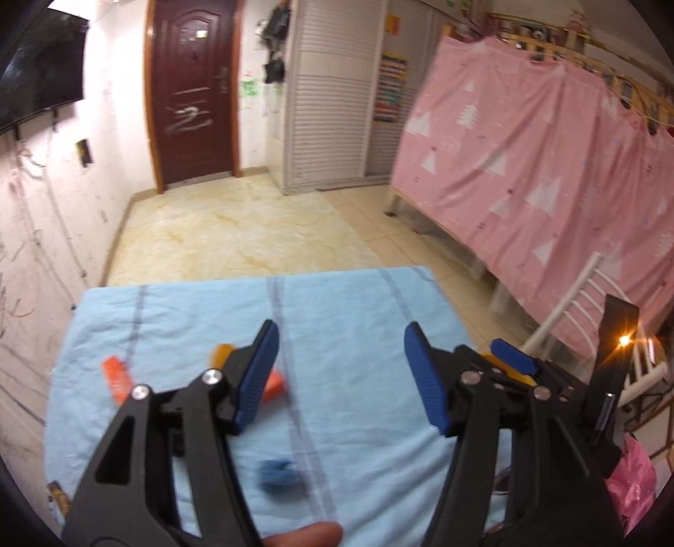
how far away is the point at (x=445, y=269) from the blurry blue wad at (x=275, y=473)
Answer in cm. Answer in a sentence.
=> The blurry blue wad at (x=275, y=473) and the point at (x=445, y=269) sit about 166.3 cm from each other.
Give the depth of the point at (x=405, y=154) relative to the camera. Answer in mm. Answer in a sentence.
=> Measured from the camera, the point at (x=405, y=154) is 1709 mm away.
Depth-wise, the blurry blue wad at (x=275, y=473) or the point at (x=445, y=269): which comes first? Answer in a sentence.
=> For the blurry blue wad at (x=275, y=473) versus the point at (x=445, y=269), closer to the camera is the blurry blue wad at (x=275, y=473).
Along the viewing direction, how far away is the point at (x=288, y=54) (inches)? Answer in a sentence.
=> The distance from the camera to the point at (x=288, y=54) is 54.1 in.
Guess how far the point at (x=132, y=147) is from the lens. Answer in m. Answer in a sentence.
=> The camera is separated from the point at (x=132, y=147) by 1.619 m.
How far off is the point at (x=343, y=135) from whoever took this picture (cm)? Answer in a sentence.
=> The depth of the point at (x=343, y=135) is 203.5 cm.
